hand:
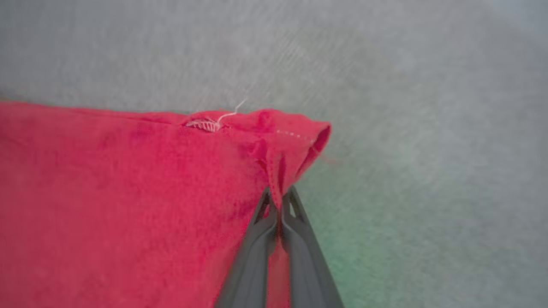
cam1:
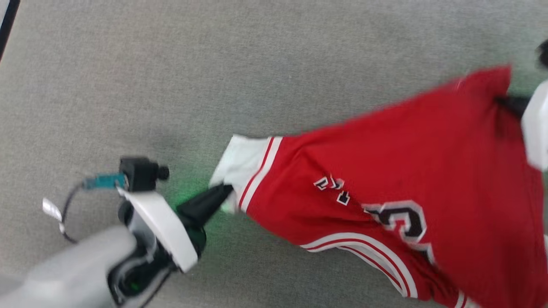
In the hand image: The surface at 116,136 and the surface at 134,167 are 24 mm apart.
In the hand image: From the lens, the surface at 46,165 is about 133 mm away.
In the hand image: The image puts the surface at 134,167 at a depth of 135 mm.
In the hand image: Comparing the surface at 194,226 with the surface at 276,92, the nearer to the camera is the surface at 194,226.
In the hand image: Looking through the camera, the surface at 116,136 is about 136 mm away.
